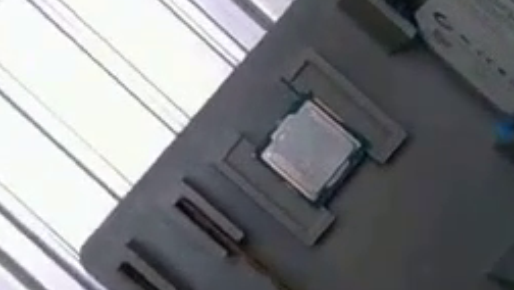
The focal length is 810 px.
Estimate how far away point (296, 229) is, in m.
0.345
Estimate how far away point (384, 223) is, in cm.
35.4
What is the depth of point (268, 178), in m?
0.345
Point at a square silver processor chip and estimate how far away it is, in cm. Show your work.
Pixel: (313, 152)
Opposite edges: (280, 123), (341, 177)
Apparent size = √((341 − 280)² + (177 − 123)²) = 81 px
Real size ≈ 3.5 cm
Distance from the camera = focal length × real size / apparent size = 810 × 3.5 / 81 = 35.0 cm
